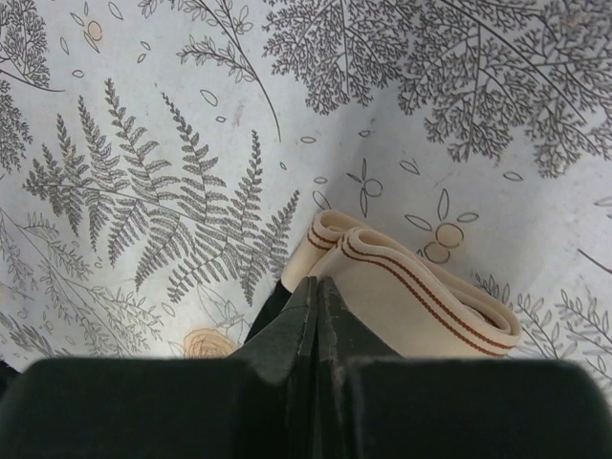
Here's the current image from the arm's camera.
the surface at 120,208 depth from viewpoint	0.200 meters
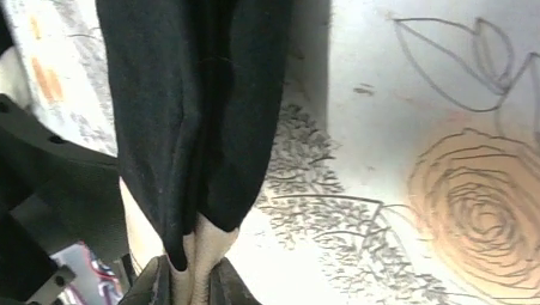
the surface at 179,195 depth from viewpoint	0.127 meters
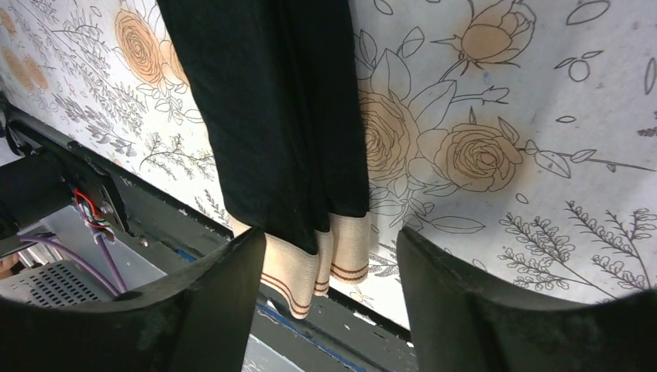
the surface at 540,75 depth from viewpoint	0.093 meters
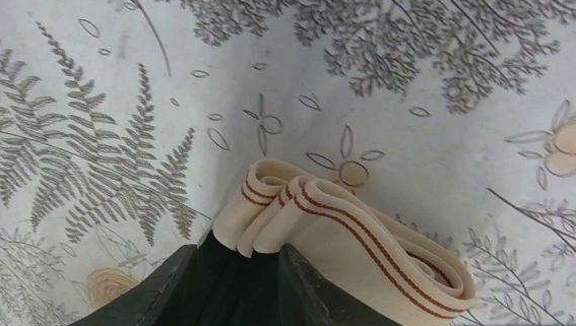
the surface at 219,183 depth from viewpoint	0.163 meters
